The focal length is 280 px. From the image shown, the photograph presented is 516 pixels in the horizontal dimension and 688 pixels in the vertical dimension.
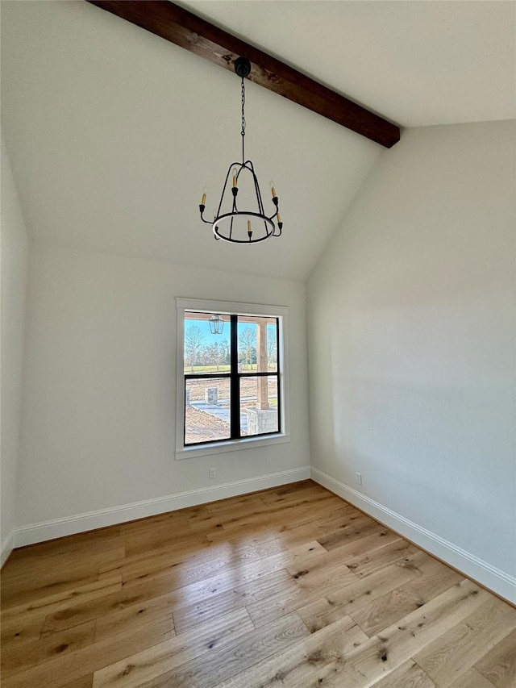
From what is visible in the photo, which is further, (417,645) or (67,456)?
(67,456)

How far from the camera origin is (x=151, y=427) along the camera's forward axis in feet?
9.71

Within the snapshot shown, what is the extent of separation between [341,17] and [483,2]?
65cm

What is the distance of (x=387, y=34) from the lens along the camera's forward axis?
1.53m

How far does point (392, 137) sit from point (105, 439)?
153 inches

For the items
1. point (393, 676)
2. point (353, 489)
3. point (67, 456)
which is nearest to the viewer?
point (393, 676)

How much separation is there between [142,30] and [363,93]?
1557 mm

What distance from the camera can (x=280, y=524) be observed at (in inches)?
108

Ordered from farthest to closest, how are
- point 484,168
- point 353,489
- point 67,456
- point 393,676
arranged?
point 353,489
point 67,456
point 484,168
point 393,676

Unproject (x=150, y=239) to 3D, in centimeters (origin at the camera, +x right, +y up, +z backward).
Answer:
(-109, 106, -286)

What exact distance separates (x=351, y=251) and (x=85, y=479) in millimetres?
3588

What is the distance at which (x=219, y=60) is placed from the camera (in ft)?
6.12

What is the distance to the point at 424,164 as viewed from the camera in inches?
94.7

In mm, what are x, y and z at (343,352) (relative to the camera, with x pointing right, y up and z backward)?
(993, -104, -3301)

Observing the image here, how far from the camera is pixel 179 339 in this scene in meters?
3.14

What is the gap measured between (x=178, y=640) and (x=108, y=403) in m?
1.92

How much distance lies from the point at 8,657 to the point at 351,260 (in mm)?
3930

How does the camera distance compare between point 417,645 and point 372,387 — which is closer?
point 417,645

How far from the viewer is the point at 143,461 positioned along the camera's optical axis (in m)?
2.91

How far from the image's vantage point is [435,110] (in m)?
2.07

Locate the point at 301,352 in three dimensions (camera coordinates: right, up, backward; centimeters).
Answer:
(60, -11, -388)

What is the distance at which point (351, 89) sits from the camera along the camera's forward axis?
2139 millimetres

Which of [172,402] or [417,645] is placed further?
[172,402]
